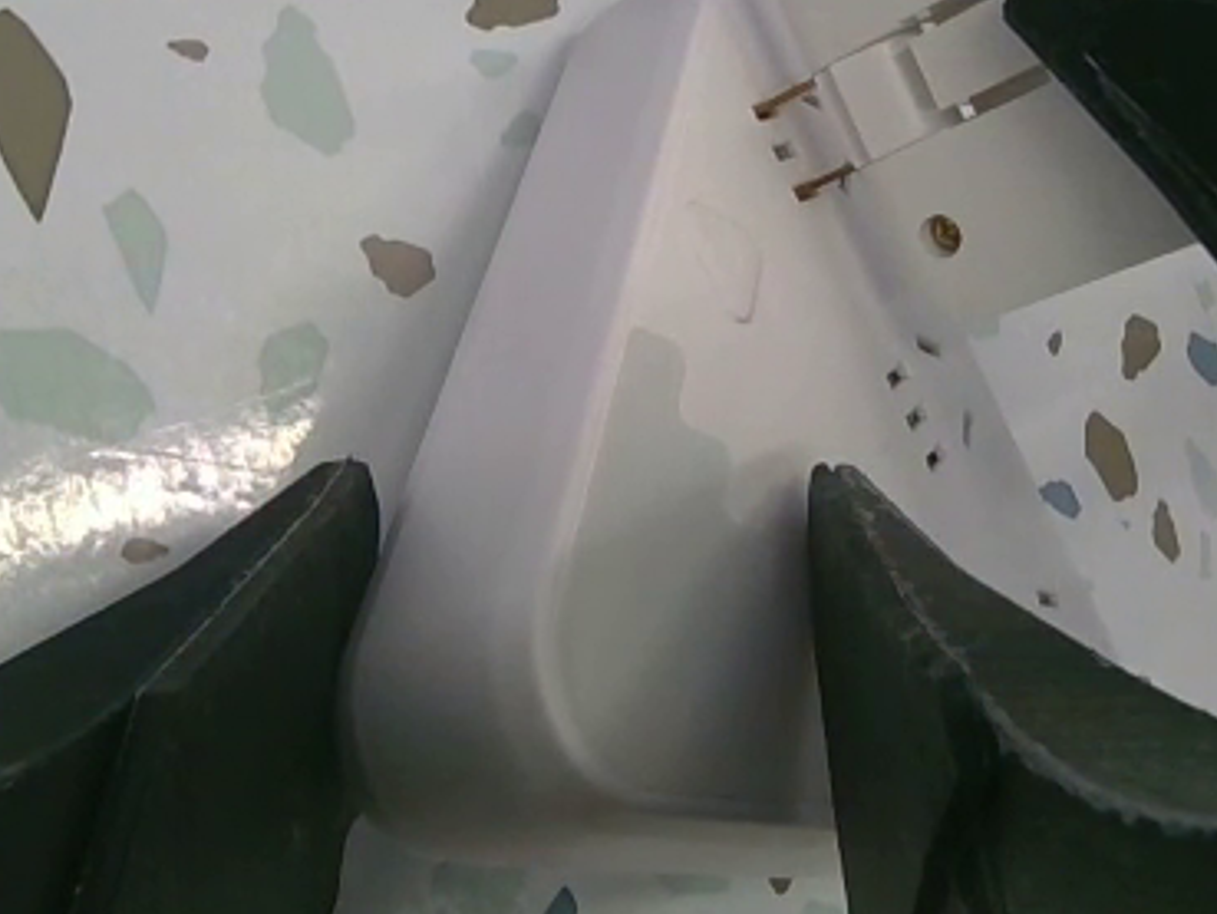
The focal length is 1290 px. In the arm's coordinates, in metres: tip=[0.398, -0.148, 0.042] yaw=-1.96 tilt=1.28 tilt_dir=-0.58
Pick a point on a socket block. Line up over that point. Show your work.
Socket block: at (638, 400)
Spot straight below the gripper: (586, 490)
Gap right in the picture ≈ -0.003 m
Gap up in the picture ≈ 0.006 m
Picture right, in the arm's axes = (cos(yaw), sin(yaw)) = (cos(-1.96), sin(-1.96)) = (-0.379, -0.925)
Picture up, in the arm's axes = (-sin(yaw), cos(yaw)) = (0.925, -0.379)
Move = gap right × picture right + gap up × picture up = -0.003 × (-0.379, -0.925) + 0.006 × (0.925, -0.379) = (0.007, 0.001) m
New position = tip + move = (0.398, -0.148) + (0.007, 0.001) = (0.405, -0.147) m
Distance to move = √(0.007² + 0.001²) = 0.007 m
Already lined up (within 0.02 m)? 0.007 < 0.02, so yes
